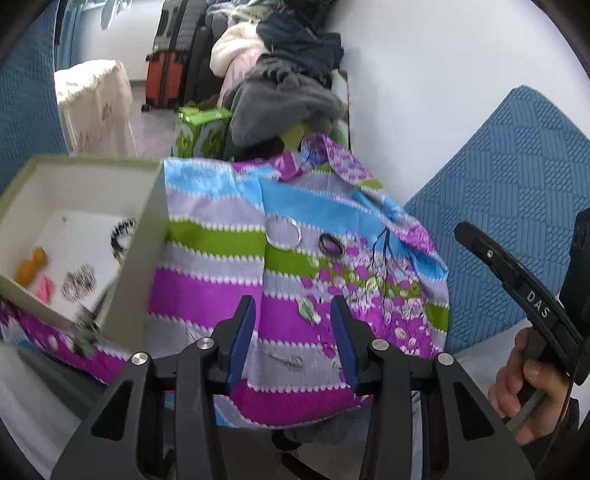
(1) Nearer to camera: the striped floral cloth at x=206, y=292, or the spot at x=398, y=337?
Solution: The striped floral cloth at x=206, y=292
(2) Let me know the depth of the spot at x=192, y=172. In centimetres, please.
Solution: 34.9 centimetres
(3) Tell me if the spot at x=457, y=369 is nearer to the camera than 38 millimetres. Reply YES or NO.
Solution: NO
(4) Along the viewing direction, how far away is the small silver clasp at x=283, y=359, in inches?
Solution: 9.2 inches
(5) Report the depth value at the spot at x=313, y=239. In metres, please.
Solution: 0.371 metres
